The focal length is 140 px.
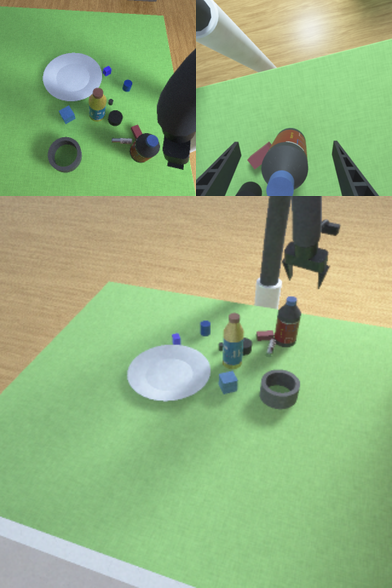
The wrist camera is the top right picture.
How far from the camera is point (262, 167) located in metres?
0.20

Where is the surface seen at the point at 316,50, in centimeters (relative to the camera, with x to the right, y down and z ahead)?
(19.0, -40.0, 118.8)

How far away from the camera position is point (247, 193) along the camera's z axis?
280 mm

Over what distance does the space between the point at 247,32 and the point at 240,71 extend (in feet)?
1.08

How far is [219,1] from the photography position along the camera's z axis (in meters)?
1.22

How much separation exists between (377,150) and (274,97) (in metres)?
0.25

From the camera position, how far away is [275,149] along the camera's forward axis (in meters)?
0.20

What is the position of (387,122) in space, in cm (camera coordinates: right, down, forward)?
(20.1, 5.2, 28.9)

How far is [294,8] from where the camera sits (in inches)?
46.74

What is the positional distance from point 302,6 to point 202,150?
126.4 centimetres

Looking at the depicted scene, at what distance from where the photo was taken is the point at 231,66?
1.23m

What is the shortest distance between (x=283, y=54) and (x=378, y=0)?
91.8 cm

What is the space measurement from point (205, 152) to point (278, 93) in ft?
0.66

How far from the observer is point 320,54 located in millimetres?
1186

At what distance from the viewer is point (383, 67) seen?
28.6 centimetres

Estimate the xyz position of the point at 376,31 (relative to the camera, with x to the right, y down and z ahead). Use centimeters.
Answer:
(70.3, -56.7, 115.5)

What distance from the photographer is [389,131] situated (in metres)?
0.29
